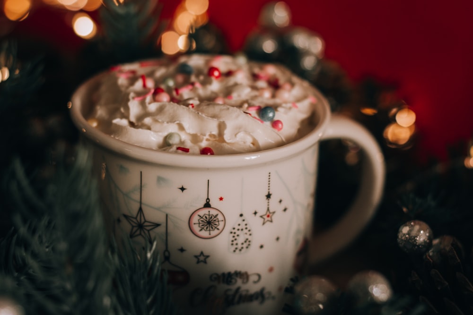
camera range to the whipped cream topping at x=203, y=105 - 24.5 centimeters
farther target (the mug handle at x=363, y=194, the mug rim at x=190, y=159) - the mug handle
length (the whipped cream topping at x=203, y=105) - 8.0 centimeters
max dimension of the mug rim at x=190, y=159 - 8.2 centimeters
